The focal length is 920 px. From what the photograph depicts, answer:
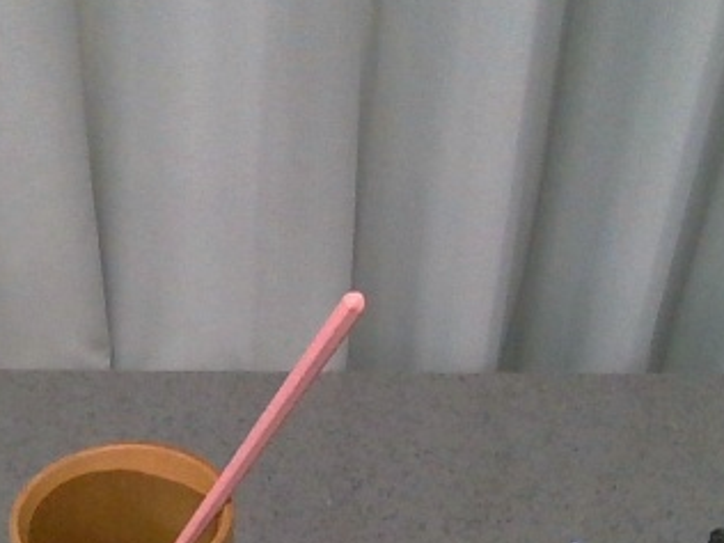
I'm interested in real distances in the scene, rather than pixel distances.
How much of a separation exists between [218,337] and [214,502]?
330 mm

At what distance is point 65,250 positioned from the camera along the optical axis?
58.2 centimetres

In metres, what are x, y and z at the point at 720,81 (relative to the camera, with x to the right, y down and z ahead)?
(0.217, -0.115, 0.606)

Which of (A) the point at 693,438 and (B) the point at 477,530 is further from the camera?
(A) the point at 693,438

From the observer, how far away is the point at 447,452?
1.887 feet

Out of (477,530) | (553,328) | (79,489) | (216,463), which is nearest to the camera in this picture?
(79,489)

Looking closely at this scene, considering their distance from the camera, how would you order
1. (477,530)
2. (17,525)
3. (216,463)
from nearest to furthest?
(17,525)
(477,530)
(216,463)

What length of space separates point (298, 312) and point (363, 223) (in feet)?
0.250

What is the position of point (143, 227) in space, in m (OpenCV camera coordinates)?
(-0.147, -0.029, 0.604)

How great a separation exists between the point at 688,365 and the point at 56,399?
1.549 ft

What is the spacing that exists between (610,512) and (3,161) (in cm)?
41.6

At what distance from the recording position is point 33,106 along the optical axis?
1.748 ft

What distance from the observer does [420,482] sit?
546 mm

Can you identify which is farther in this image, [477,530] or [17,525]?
[477,530]

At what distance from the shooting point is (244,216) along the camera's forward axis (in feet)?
1.950

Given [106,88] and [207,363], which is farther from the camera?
[207,363]

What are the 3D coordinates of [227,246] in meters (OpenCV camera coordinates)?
(-0.090, -0.016, 0.605)

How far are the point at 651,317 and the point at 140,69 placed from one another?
39.1 centimetres

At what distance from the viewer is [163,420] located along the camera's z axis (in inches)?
22.72

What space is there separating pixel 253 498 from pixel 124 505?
177 millimetres

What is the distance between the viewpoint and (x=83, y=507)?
340mm

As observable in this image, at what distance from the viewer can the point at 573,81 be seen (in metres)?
0.632

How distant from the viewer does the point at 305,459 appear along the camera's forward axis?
1.819 ft
